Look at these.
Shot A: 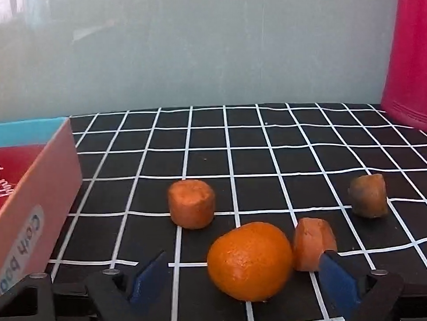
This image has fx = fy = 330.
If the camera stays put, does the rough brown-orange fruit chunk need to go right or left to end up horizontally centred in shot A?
left
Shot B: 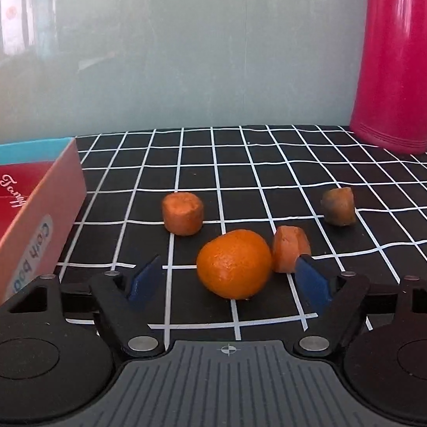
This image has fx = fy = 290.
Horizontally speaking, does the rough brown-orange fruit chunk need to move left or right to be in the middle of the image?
left
